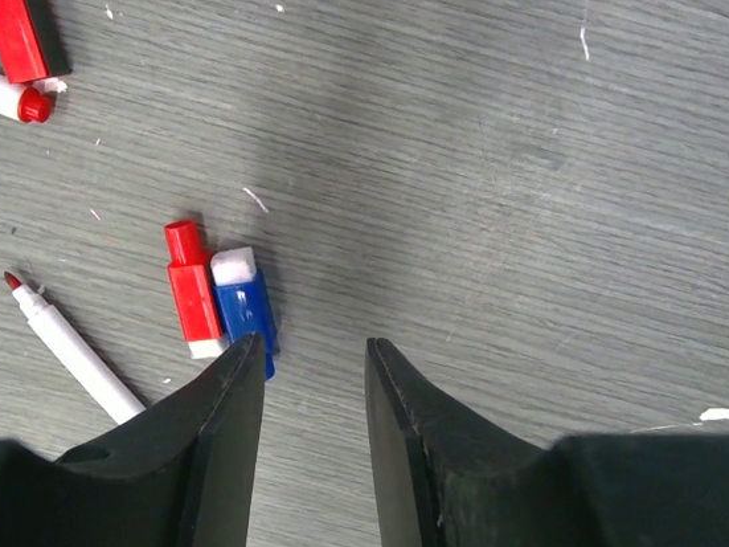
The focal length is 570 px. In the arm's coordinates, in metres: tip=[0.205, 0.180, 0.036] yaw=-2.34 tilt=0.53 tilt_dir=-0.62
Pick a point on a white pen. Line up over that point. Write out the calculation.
White pen: pixel (105, 387)
Where the gripper would land: (320, 307)
Error right in the picture ≈ -0.069 m
Error up in the picture ≈ -0.026 m
Picture right, in the arm's axes = (cos(yaw), sin(yaw)) = (cos(-2.34), sin(-2.34)) = (-0.696, -0.718)
Picture up, in the arm's axes = (-sin(yaw), cos(yaw)) = (0.718, -0.696)
Move = error right × picture right + error up × picture up = -0.069 × (-0.696, -0.718) + (-0.026) × (0.718, -0.696) = (0.029, 0.068) m
Goal = tip + move = (0.205, 0.180) + (0.029, 0.068) = (0.234, 0.248) m
Distance to move = √(0.029² + 0.068²) = 0.074 m
Lined up to begin with (within 0.02 m)? 0.074 ≥ 0.02, so no
